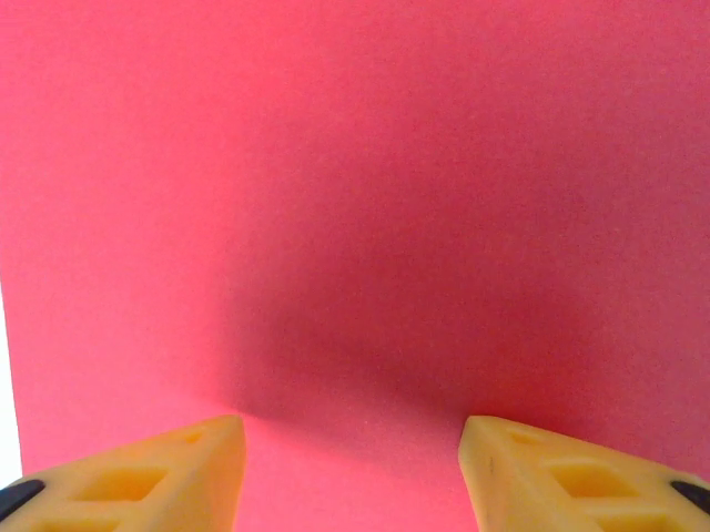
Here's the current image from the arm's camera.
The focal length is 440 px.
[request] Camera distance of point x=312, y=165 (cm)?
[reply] 8.0
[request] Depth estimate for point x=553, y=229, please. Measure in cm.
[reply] 7.5
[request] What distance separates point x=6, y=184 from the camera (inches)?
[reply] 3.8
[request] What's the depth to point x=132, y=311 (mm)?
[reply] 99
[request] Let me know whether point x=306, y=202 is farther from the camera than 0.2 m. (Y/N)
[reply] N
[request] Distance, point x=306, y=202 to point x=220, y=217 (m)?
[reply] 0.019
